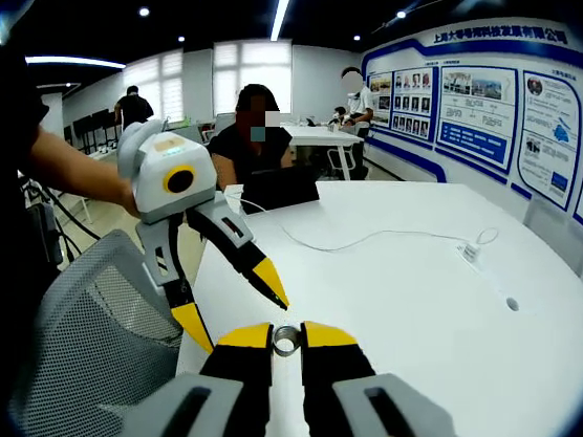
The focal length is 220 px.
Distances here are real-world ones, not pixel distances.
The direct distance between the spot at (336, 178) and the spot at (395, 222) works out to 214 cm.
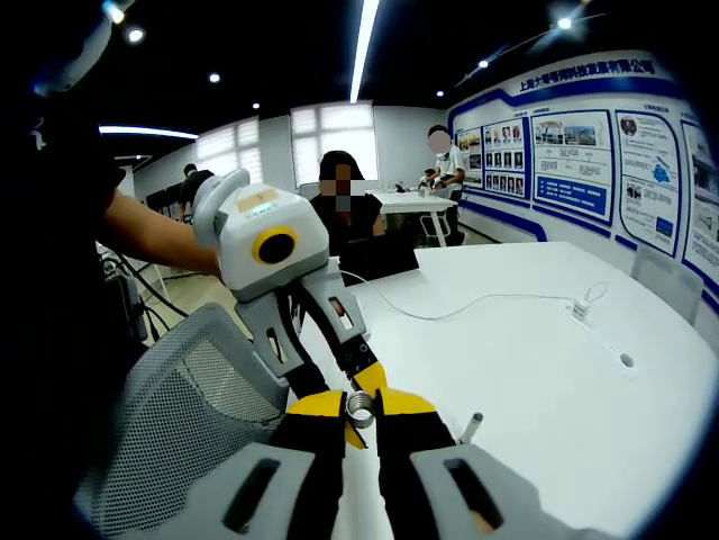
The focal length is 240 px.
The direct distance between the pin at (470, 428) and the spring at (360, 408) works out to 16 cm.
